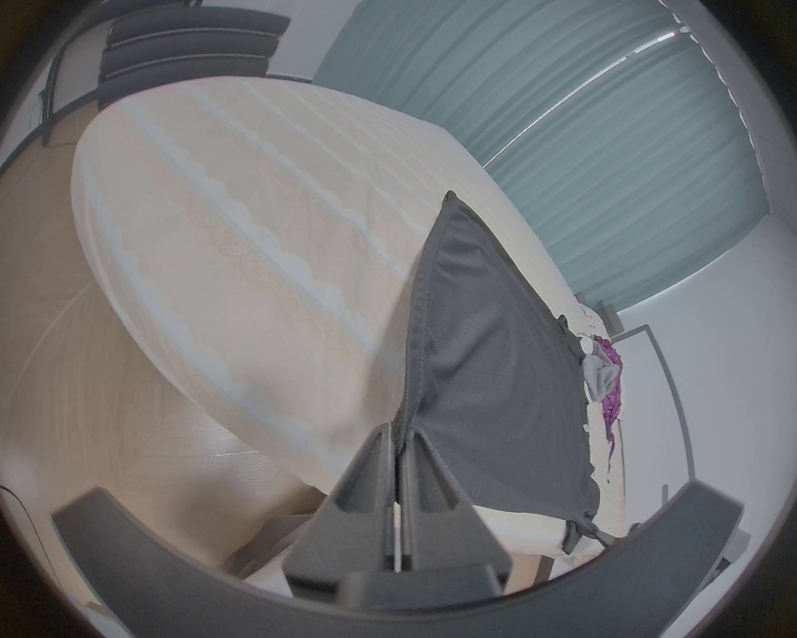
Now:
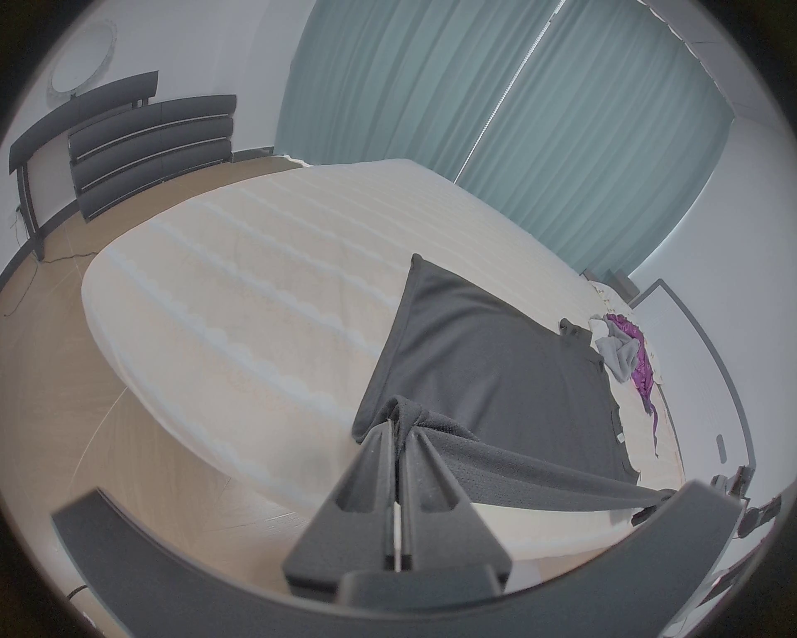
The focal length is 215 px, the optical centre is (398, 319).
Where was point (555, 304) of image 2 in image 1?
[555, 302]
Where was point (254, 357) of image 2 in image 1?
[252, 220]
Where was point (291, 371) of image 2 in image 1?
[294, 249]
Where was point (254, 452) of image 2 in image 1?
[214, 337]
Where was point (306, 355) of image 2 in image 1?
[318, 240]
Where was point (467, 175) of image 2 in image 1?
[496, 165]
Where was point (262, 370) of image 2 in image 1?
[258, 237]
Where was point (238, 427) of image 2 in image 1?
[202, 296]
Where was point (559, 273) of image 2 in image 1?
[559, 283]
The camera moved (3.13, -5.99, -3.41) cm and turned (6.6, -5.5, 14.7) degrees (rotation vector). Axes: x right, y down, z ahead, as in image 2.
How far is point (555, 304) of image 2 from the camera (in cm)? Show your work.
Same point in image 1: (555, 302)
Lens distortion: too large to triangulate
Estimated depth ~ 55.3 cm
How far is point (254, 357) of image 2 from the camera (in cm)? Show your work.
Same point in image 1: (252, 220)
Lens distortion: too large to triangulate
Estimated depth ~ 16.7 cm
